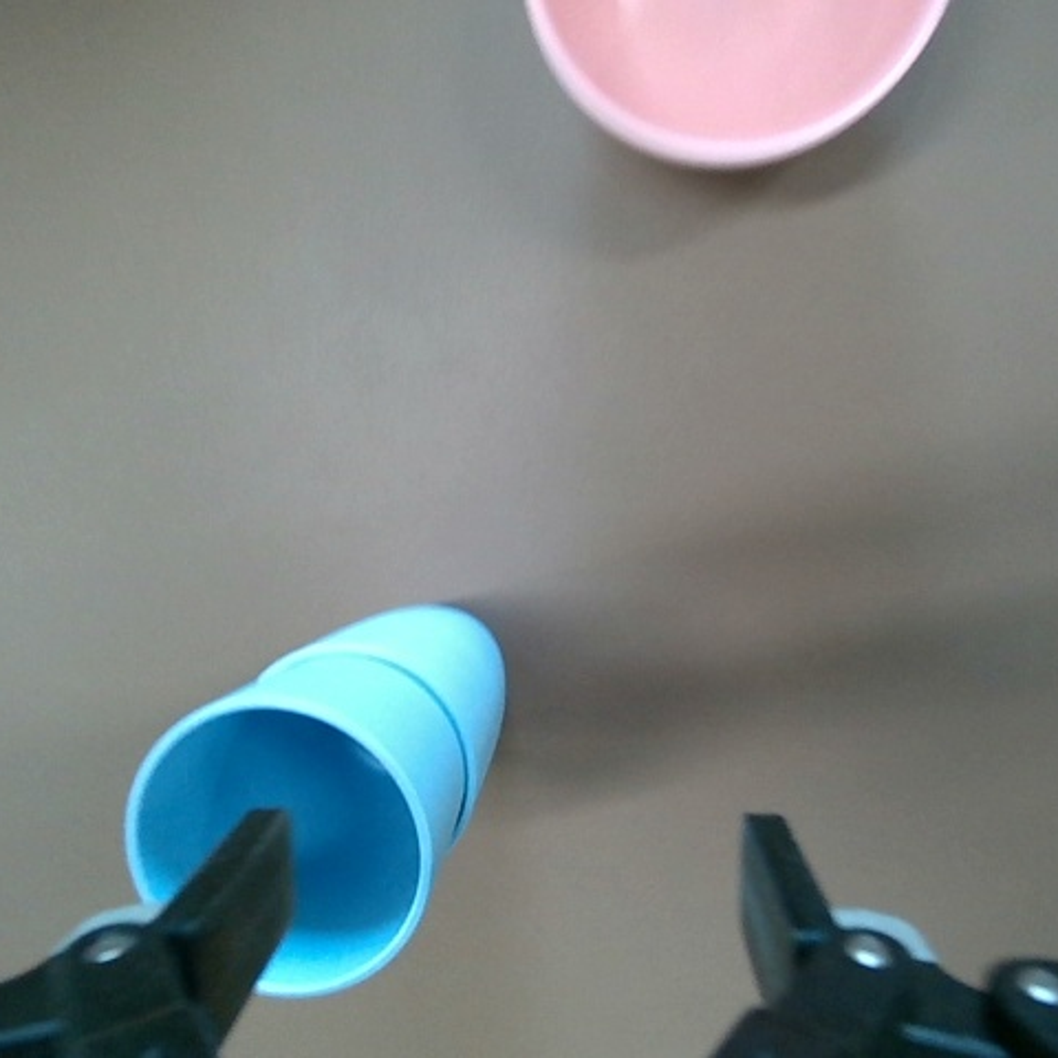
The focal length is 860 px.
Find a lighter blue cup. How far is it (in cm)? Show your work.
Position in the image: (366, 732)
Edges: (228, 695), (441, 863)
Apparent size = sqrt((441 - 228)^2 + (863 - 695)^2) = 271 px
Real size ≈ 6.5 cm
Distance from the camera = focal length * real size / apparent size = 860 * 6.5 / 271 = 20.6 cm
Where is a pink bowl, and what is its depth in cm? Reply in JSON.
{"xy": [704, 82], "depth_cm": 30.5}
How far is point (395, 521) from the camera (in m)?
0.354
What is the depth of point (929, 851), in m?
0.346
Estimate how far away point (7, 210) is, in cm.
35.4
